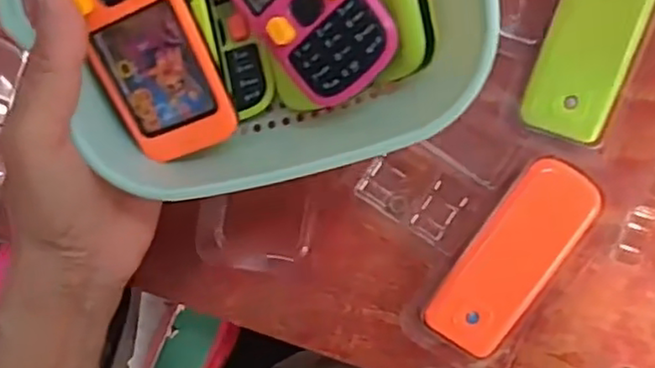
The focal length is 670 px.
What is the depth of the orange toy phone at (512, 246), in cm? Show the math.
Edges: (577, 170), (448, 342)
Actual span parallel to the image plane ≈ 11.3 cm
Span in pixels = √((577 − 448)² + (342 − 170)²) = 215 px
Distance = focal length × actual span / span in pixels = 670 × 11.3 / 215 = 35.2 cm
